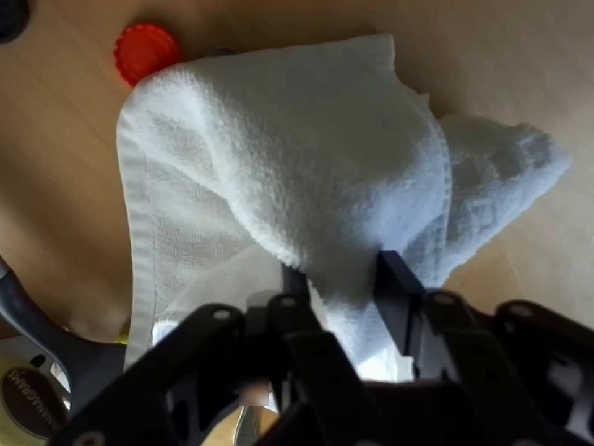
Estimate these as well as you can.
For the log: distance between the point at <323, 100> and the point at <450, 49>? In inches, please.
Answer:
Roughly 3.6 inches.
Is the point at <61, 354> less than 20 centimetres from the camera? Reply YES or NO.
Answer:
NO
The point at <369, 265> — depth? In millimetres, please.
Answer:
I'd estimate 164 millimetres.
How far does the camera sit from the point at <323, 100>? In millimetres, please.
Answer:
The point at <323, 100> sits about 182 millimetres away.
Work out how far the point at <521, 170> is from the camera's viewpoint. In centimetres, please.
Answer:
Estimated at 19.9 centimetres.
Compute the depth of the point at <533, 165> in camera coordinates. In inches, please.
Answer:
About 7.9 inches.
